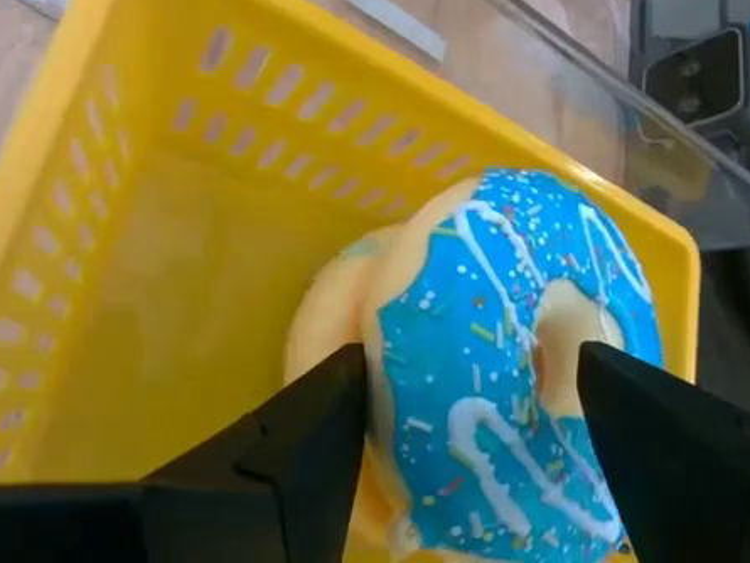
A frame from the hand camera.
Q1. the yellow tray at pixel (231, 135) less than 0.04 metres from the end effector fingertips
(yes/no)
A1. no

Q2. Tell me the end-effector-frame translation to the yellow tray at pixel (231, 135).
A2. left: 0.055 metres, up: 0.040 metres, forward: 0.035 metres

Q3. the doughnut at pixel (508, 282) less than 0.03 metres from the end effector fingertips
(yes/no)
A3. yes

